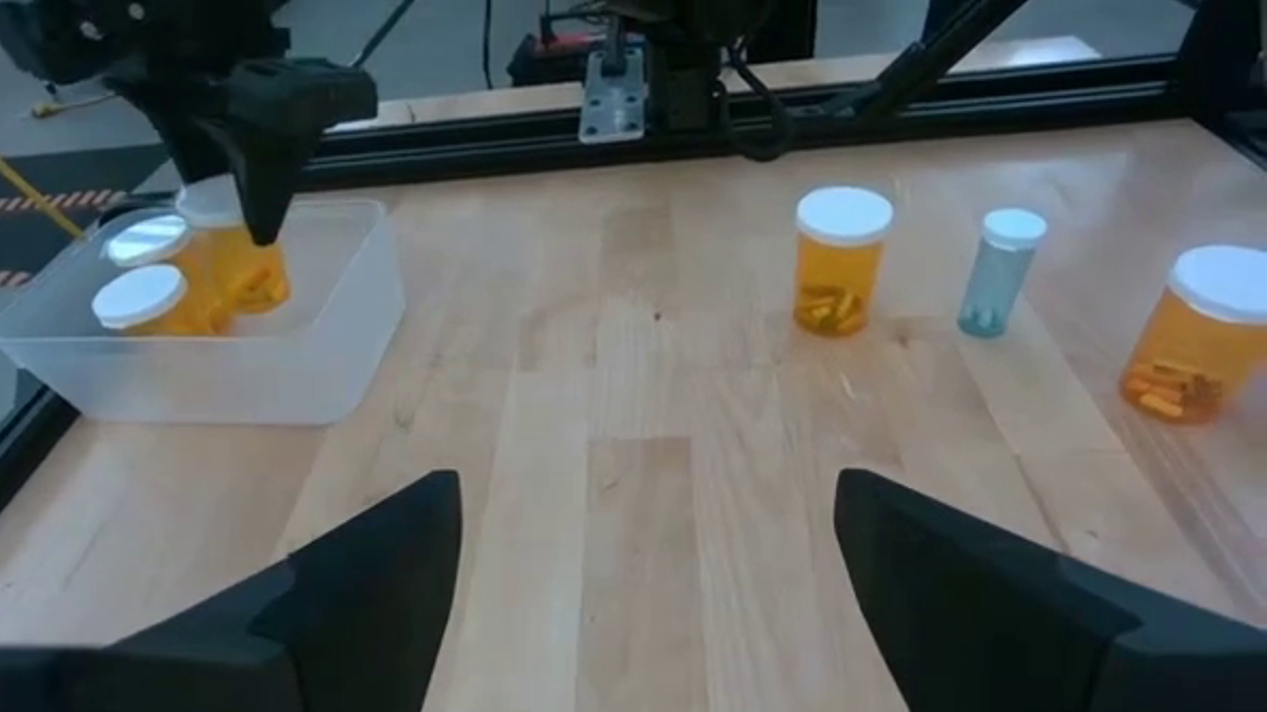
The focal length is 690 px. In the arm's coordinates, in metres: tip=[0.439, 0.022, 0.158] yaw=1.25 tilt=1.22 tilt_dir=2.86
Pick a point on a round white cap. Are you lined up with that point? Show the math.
Round white cap: at (1216, 280)
Where the gripper would land if lowered straight down: below the image
Gap right in the image ≈ 0.228 m
Gap up in the image ≈ 0.160 m
Image right, in the arm's axes = (cos(yaw), sin(yaw)) = (cos(1.25), sin(1.25)) = (0.315, 0.949)
Image up, in the arm's axes = (-sin(yaw), cos(yaw)) = (-0.949, 0.315)
Move = gap right × image right + gap up × image up = 0.228 × (0.315, 0.949) + 0.160 × (-0.949, 0.315) = (-0.080, 0.267) m
Target = tip + move = (0.439, 0.022) + (-0.080, 0.267) = (0.359, 0.289) m
Distance to move = √((-0.080)² + 0.267²) = 0.279 m
Lined up (within 0.02 m)? 0.279 ≥ 0.02, so no
